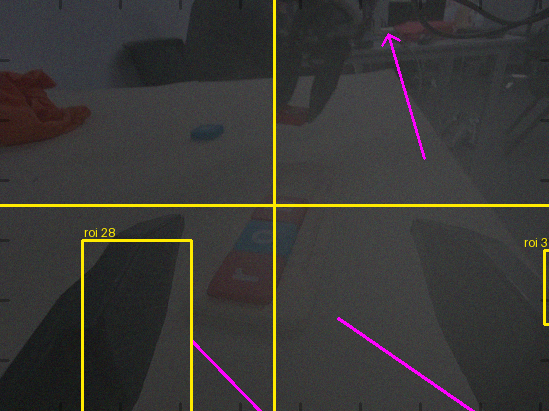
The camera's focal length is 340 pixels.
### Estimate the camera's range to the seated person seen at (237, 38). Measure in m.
around 0.981 m

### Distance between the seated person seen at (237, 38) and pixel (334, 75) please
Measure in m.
around 0.800 m

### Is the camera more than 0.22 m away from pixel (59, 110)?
yes

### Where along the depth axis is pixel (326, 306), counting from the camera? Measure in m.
around 0.161 m

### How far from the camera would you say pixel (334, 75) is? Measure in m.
around 0.296 m

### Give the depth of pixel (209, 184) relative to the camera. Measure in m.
around 0.283 m

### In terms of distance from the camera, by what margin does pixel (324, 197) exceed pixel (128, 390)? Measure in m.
around 0.175 m

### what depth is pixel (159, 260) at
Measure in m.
around 0.081 m

